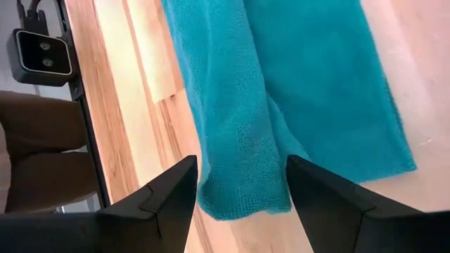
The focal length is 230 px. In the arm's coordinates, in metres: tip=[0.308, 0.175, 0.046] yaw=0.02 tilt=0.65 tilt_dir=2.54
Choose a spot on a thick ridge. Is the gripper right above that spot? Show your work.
Thick ridge: at (232, 105)
Spot straight below the gripper: (246, 166)
Error right in the picture ~ -0.008 m
Error up in the picture ~ 0.029 m
Picture right, in the arm's axes = (cos(yaw), sin(yaw)) = (cos(0.02), sin(0.02)) = (1.000, 0.020)
Picture up, in the arm's axes = (-sin(yaw), cos(yaw)) = (-0.020, 1.000)
Move = error right * picture right + error up * picture up = -0.008 * (1.000, 0.020) + 0.029 * (-0.020, 1.000) = (-0.009, 0.029) m
Target = tip + move = (0.308, 0.175) + (-0.009, 0.029) = (0.299, 0.204) m
Length of the move = sqrt((-0.009)**2 + 0.029**2) = 0.030 m
Lined up (within 0.02 m)? 0.030 >= 0.02, so no
